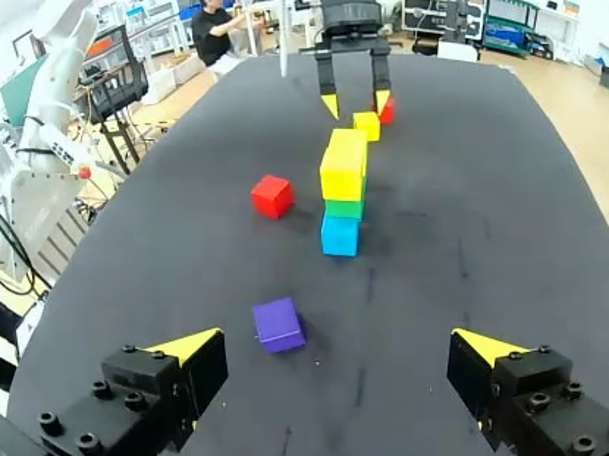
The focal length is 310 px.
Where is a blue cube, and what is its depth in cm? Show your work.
Location: (341, 229)
Edge pixels: (338, 254), (341, 217)
Span in the image = √((341 − 338)² + (254 − 217)²) = 37 px
Actual span ≈ 3.3 cm
Distance from the camera = focal length × actual span / span in the image = 310 × 3.3 / 37 = 27.6 cm
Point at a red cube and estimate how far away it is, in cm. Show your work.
Location: (272, 195)
Edge pixels: (252, 191), (292, 202)
Span in the image = √((292 − 252)² + (202 − 191)²) = 41 px
Actual span ≈ 4.3 cm
Distance from the camera = focal length × actual span / span in the image = 310 × 4.3 / 41 = 32.5 cm
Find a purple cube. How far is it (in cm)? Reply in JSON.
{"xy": [275, 317], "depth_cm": 21.2}
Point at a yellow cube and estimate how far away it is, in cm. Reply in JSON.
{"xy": [366, 122], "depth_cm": 39.0}
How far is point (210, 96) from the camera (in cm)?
56.3
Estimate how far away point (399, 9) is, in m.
3.219
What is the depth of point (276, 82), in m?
0.570
